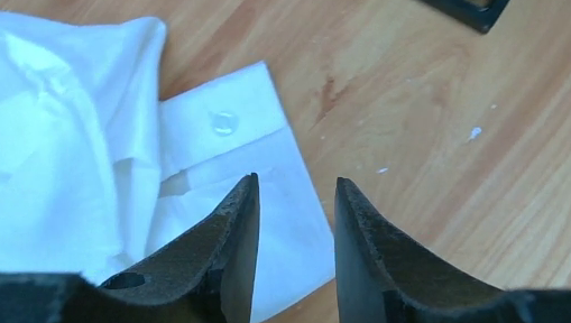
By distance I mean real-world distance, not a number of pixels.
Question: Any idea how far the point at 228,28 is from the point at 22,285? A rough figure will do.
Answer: 23 cm

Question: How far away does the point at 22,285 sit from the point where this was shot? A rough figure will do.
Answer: 3 cm

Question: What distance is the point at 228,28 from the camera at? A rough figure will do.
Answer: 25 cm

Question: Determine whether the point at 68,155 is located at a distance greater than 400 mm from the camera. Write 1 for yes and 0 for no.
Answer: 0

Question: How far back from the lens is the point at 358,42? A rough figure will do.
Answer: 24 cm

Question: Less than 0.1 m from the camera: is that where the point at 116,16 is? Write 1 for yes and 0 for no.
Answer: 0

